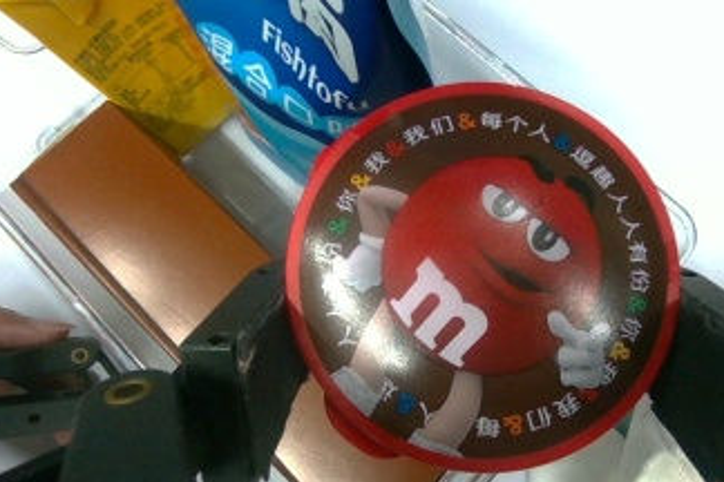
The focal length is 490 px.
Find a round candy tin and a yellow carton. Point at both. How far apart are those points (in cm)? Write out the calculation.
Round candy tin: pixel (483, 271), depth ≈ 8.3 cm
Yellow carton: pixel (126, 41), depth ≈ 17.1 cm
Gap across the image ≈ 14.1 cm
Depth gap = 17.1 - 8.3 = 8.8 cm
Straight-line distance = √(gap across the image² + depth gap²) = √(14.1² + 8.8²) = 16.6 cm
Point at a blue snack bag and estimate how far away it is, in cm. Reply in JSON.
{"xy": [316, 59], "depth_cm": 11.2}
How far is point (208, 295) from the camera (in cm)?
16.8
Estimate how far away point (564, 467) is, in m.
0.20
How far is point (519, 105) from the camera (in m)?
0.08
